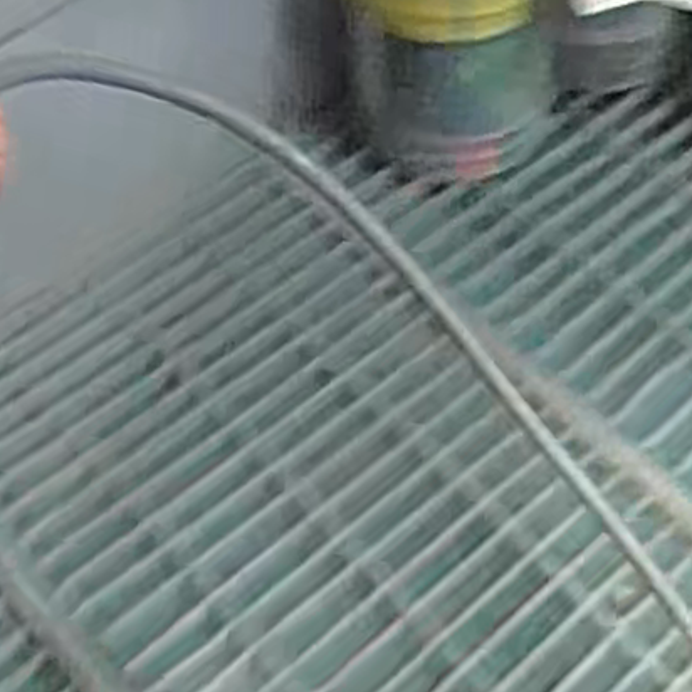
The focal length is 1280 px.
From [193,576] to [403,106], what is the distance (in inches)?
24.15

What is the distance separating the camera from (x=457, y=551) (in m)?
1.399

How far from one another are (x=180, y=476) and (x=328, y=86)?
1.678ft

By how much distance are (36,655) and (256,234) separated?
58.9 centimetres

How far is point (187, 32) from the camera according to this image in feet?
5.151

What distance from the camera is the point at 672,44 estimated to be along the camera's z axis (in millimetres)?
1663

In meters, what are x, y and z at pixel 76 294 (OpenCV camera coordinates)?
(-0.344, -0.070, 1.694)

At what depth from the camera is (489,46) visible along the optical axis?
146.9cm

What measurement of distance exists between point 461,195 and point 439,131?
106 millimetres

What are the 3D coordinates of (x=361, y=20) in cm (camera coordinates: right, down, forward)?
(1.8, -38.8, 150.1)

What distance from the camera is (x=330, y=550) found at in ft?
4.668

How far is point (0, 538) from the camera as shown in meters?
1.459

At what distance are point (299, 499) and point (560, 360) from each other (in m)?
0.354

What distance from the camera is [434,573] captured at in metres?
1.385

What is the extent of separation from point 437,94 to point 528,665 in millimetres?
674

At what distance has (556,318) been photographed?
5.211 ft

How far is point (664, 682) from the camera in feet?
4.182

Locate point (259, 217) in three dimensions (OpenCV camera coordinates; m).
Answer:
(-0.114, -0.173, 1.713)
